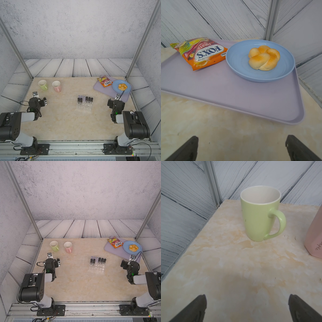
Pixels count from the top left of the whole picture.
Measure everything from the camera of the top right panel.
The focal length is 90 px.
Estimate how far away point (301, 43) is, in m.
0.304
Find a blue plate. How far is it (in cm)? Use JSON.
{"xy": [237, 62], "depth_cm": 25.5}
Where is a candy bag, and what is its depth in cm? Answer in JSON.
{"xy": [202, 54], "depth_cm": 24.1}
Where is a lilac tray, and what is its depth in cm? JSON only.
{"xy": [226, 94], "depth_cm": 19.6}
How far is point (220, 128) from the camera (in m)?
0.160
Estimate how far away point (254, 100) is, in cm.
18.9
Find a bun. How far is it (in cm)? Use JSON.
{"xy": [264, 57], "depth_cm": 22.6}
